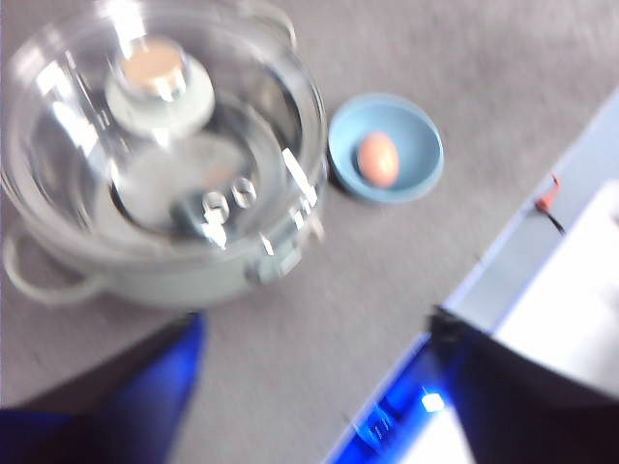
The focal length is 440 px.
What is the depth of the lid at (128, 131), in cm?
32.6
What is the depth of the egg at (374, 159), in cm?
47.3
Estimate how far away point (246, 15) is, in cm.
38.7
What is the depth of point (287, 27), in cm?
42.2
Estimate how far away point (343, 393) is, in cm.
41.3
